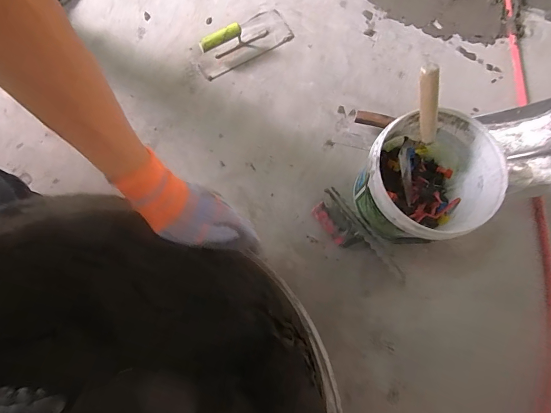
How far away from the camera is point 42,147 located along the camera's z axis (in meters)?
0.865

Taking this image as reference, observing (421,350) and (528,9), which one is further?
(528,9)

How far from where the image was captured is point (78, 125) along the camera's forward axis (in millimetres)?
282

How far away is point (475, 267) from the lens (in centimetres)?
80.4

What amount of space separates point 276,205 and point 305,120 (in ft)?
0.815

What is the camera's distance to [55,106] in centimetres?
27.0

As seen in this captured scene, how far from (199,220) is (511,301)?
78.1cm

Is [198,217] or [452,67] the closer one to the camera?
[198,217]

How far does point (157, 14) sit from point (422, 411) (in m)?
1.193

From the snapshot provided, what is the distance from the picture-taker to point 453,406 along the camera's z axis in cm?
72.0

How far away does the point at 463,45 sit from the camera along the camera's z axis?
3.088 ft

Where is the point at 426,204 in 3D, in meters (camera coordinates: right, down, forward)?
(0.352, -0.006, 0.791)

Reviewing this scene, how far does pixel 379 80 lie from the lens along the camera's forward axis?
0.936 m

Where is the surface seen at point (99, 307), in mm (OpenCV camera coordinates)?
(-392, 225, 758)

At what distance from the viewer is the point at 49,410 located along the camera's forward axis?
39.0 centimetres

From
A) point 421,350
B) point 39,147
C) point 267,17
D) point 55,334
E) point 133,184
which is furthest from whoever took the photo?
point 267,17

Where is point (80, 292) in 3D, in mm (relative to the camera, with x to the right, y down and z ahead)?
(-430, 191, 752)

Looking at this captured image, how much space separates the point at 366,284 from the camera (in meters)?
0.822

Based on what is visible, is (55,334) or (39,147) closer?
(55,334)

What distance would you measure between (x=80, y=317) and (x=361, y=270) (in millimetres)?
641

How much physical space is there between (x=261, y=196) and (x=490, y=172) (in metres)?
0.500

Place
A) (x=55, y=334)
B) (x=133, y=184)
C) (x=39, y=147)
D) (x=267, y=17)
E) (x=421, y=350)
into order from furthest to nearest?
(x=267, y=17) > (x=39, y=147) > (x=421, y=350) > (x=55, y=334) > (x=133, y=184)

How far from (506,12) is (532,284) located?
74.2 centimetres
